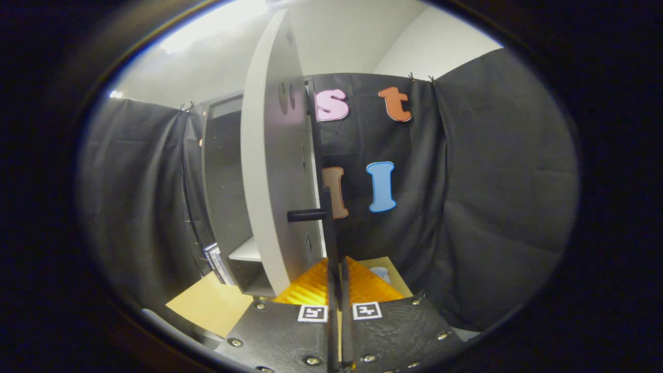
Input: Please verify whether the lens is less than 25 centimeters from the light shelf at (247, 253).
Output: No
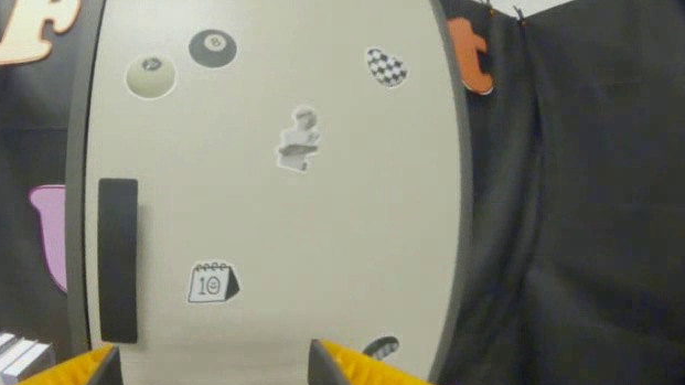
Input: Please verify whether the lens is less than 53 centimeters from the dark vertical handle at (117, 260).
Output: Yes
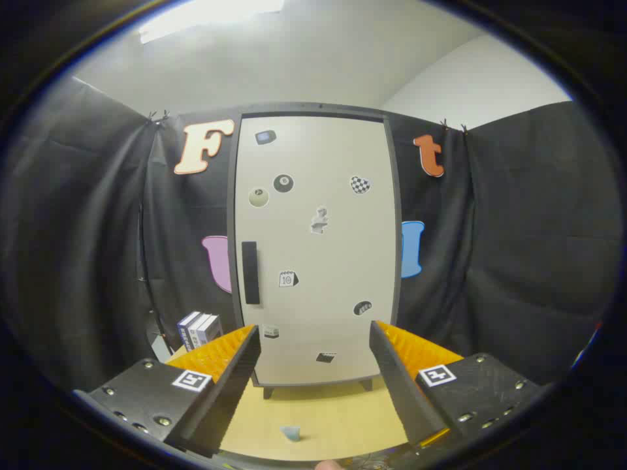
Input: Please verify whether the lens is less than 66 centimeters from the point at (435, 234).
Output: No
